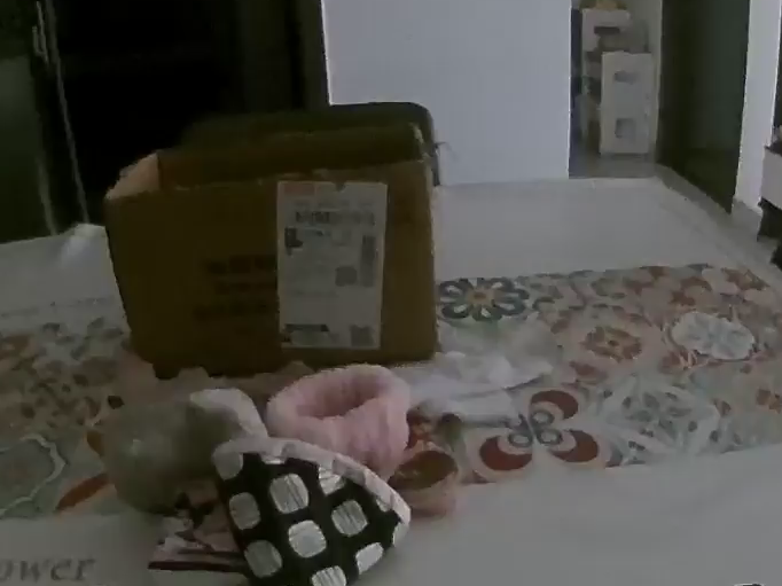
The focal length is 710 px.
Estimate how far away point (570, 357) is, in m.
0.538
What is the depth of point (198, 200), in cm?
45.5
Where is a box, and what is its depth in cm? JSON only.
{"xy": [198, 220], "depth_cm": 46.2}
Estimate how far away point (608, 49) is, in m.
3.529
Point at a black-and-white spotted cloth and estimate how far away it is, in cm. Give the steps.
Location: (313, 521)
Endpoints: (245, 558), (404, 502)
Span in the image = √((404 - 245)² + (558 - 502)²) = 169 px
Real span ≈ 8.5 cm
Depth = focal length × real span / span in the image = 710 × 8.5 / 169 = 35.7 cm
